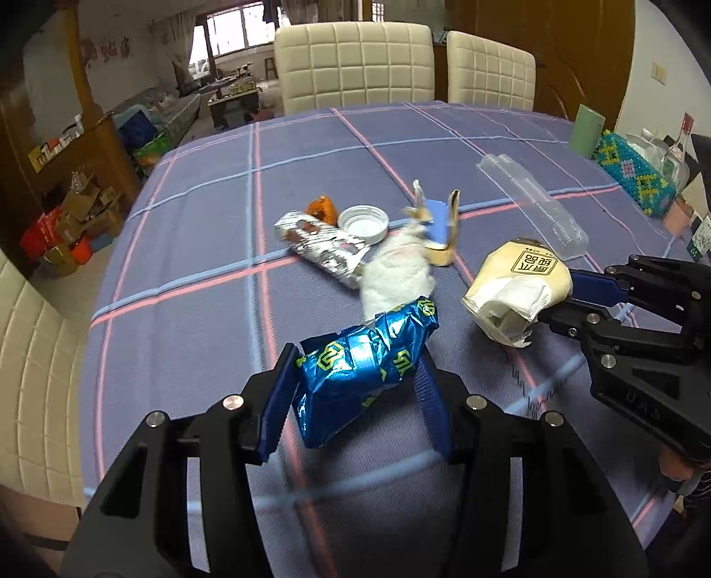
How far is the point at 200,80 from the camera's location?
3.699 metres

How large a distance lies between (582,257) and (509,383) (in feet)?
0.573

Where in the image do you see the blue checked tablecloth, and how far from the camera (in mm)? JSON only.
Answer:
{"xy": [200, 248], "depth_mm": 223}

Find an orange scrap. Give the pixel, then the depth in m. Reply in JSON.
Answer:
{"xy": [320, 206], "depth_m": 0.213}

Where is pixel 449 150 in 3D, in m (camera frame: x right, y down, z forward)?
(0.130, -0.185, 0.329)

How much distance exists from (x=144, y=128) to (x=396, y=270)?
281.6 centimetres

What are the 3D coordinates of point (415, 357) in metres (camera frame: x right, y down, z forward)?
(0.024, 0.028, 0.104)

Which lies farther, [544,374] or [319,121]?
[319,121]

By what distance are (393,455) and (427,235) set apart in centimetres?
15.7

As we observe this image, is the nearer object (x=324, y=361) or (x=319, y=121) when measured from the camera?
(x=324, y=361)

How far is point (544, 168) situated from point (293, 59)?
1.787 feet

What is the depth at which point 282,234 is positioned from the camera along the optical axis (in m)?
0.195

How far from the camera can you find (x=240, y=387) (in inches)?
5.85

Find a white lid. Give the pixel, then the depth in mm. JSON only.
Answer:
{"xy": [363, 222], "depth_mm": 224}

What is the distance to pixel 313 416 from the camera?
0.328 feet

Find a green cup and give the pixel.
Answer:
[586, 131]

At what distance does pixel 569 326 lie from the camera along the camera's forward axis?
9.8 cm

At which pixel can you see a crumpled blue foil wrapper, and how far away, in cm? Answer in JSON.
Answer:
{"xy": [360, 369], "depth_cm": 10.1}

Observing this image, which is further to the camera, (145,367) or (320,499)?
(145,367)

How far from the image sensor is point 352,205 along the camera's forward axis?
24.9 cm

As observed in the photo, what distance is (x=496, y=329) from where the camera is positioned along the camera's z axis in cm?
12.1

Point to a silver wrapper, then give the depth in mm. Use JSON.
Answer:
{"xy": [320, 245], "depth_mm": 179}

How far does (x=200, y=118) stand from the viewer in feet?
10.474
